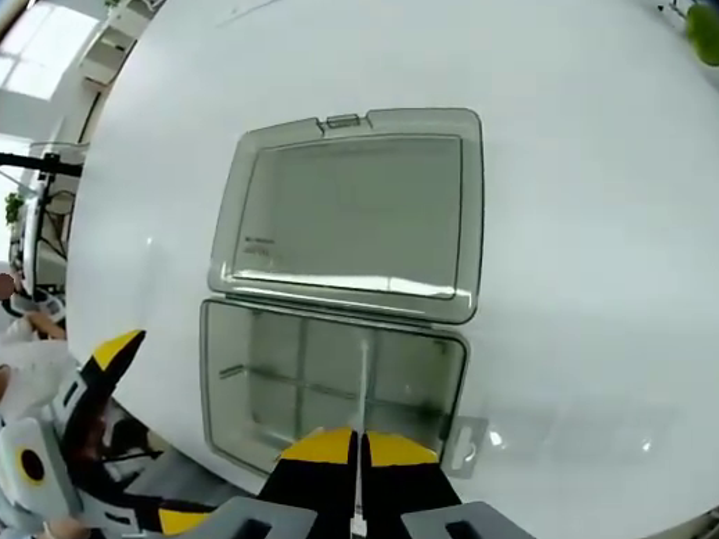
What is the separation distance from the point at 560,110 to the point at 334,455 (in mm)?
233

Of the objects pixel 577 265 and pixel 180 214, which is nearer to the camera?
pixel 577 265

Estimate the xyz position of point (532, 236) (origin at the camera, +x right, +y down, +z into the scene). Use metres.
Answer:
(0.101, -0.022, 0.150)

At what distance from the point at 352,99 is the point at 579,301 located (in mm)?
206

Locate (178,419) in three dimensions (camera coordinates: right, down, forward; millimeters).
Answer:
(-198, 156, 243)

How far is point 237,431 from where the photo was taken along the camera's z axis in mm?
186

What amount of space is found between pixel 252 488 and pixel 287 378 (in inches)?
5.31

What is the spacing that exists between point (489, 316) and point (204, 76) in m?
0.394

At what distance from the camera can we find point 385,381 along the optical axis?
6.79 inches

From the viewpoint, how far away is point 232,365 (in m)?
0.193

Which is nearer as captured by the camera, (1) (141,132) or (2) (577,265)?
(2) (577,265)

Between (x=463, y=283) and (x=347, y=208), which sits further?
(x=347, y=208)

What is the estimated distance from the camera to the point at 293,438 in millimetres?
192

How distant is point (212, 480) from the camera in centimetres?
23.3

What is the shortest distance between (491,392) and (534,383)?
2.8cm

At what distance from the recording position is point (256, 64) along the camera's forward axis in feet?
0.777

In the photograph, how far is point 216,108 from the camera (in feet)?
0.817

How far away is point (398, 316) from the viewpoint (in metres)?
0.134

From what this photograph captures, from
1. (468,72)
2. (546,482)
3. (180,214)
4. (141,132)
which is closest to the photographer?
(546,482)

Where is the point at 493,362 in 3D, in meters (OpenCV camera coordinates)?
(0.079, 0.053, 0.153)

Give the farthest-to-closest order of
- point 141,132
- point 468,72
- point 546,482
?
point 141,132
point 468,72
point 546,482

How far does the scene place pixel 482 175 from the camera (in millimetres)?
133
